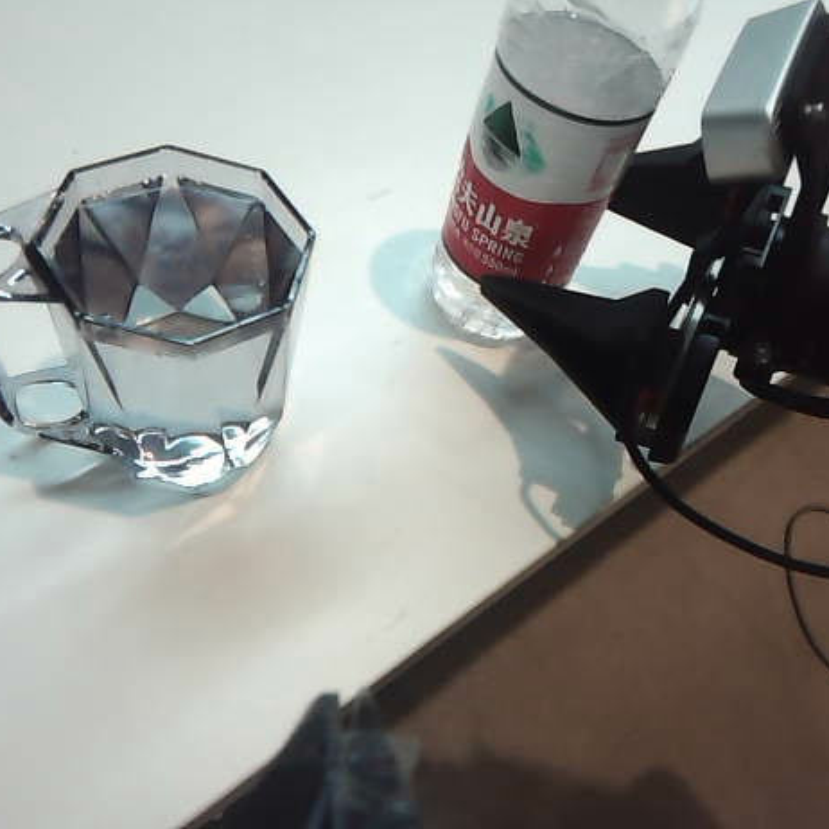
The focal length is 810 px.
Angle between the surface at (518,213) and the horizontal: 89 degrees
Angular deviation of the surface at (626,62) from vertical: 7 degrees
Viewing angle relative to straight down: 35 degrees
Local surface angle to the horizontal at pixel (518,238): 89 degrees
